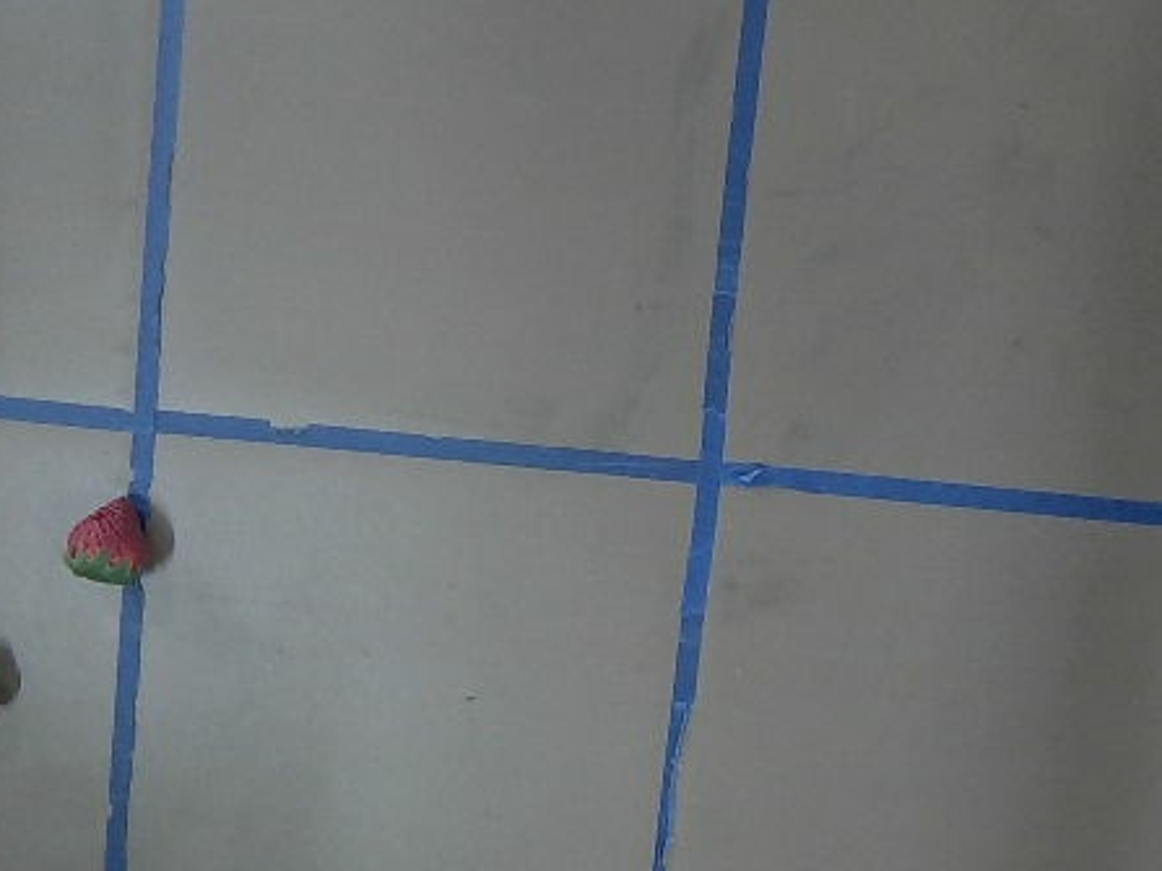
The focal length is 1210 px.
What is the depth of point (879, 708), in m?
0.522
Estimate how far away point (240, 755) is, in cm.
52.8
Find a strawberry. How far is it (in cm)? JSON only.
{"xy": [105, 542], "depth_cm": 49.3}
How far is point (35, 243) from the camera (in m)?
0.510
